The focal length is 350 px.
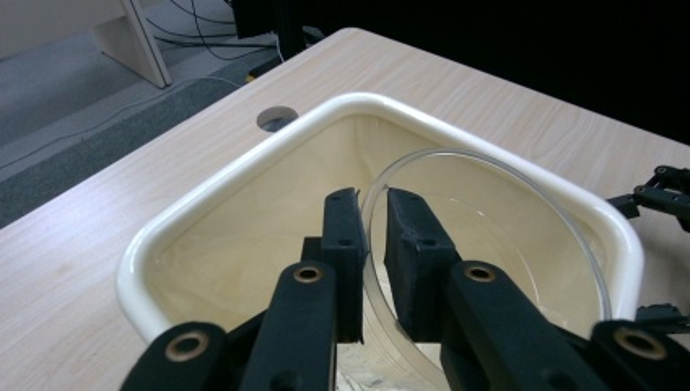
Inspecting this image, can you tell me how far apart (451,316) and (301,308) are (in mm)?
32

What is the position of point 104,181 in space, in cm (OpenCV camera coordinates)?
(-24.2, -1.3, 35.5)

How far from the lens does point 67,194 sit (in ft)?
1.130

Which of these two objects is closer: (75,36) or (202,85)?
(202,85)

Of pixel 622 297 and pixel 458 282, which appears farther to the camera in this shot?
pixel 622 297

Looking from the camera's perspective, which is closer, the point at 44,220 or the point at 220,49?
the point at 44,220

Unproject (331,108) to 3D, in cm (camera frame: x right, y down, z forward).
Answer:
(-0.6, -4.6, 18.7)

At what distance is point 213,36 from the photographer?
182.6 centimetres

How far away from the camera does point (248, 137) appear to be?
15.70 inches

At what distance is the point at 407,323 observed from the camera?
0.082 m

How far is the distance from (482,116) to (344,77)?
0.610 ft

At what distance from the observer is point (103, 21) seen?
1288 mm

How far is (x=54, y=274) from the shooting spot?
0.288 m

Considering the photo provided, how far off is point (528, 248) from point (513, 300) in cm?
14.0

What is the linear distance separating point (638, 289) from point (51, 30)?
1.633 metres

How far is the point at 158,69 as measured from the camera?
1.522 m

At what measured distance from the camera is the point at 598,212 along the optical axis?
147 millimetres

